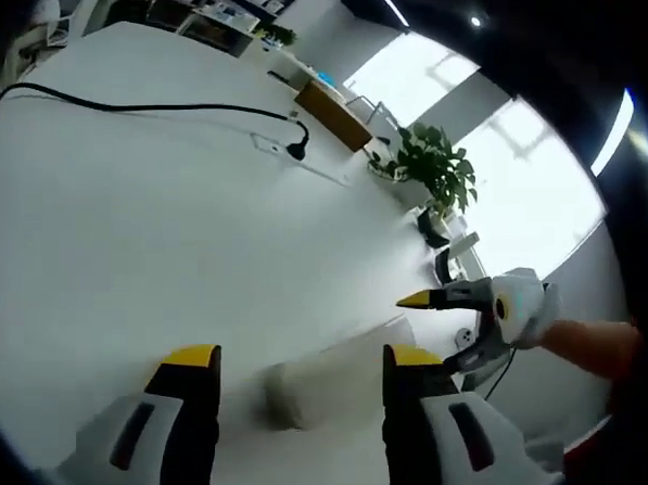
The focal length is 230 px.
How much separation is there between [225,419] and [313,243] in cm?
22.7

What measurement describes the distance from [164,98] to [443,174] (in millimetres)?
930

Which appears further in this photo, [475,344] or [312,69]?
[312,69]

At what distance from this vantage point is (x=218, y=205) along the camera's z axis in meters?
0.214

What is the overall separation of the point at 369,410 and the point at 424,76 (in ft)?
13.235

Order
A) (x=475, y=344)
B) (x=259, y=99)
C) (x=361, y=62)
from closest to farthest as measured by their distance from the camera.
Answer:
(x=475, y=344) < (x=259, y=99) < (x=361, y=62)

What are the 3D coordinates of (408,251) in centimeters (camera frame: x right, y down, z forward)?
(23.3, 2.4, 60.2)

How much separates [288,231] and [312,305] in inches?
3.68

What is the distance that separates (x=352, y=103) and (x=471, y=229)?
238.9 centimetres

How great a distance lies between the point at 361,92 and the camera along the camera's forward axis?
134.33 inches

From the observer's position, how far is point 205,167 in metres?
0.226

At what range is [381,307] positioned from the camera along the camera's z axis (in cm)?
33.4

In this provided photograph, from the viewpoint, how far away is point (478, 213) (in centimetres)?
208.6

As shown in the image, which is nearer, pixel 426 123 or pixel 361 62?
pixel 426 123

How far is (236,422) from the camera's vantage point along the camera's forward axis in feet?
0.376

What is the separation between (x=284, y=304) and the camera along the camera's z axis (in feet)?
0.692

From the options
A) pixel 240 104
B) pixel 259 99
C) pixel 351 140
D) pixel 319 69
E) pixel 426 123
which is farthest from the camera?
pixel 319 69

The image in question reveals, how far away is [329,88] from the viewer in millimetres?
2819

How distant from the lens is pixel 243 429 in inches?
4.52

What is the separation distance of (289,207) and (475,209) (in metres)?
2.513

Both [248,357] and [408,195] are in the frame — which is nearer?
[248,357]

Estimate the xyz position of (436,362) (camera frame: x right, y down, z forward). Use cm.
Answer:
(5.3, 5.5, 8.6)

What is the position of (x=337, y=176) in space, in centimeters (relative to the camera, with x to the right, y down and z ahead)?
(3.1, -15.1, 50.9)
